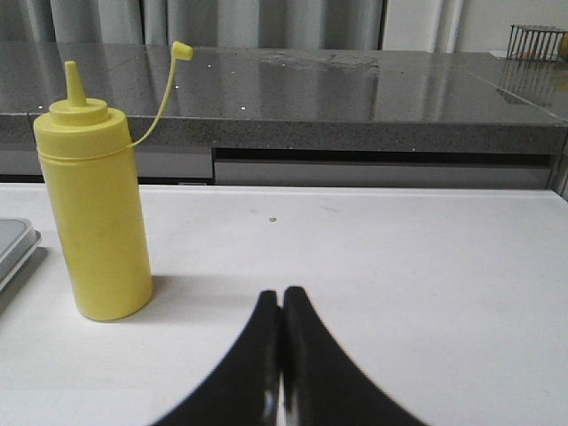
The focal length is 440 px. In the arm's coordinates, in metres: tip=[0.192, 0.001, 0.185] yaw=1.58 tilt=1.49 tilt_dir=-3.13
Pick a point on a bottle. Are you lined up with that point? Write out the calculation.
Bottle: pixel (96, 214)
Spot straight below the gripper: below the image
Error right in the image ≈ -0.138 m
Error up in the image ≈ 0.188 m
Image right, in the arm's axes = (cos(yaw), sin(yaw)) = (cos(1.58), sin(1.58)) = (-0.009, 1.000)
Image up, in the arm's axes = (-sin(yaw), cos(yaw)) = (-1.000, -0.009)
Move = error right * image right + error up * image up = -0.138 * (-0.009, 1.000) + 0.188 * (-1.000, -0.009) = (-0.187, -0.140) m
Goal = tip + move = (0.192, 0.001) + (-0.187, -0.140) = (0.005, -0.139) m
Length of the move = sqrt((-0.187)^2 + (-0.140)^2) = 0.234 m
Lined up (within 0.02 m)? 0.234 >= 0.02, so no
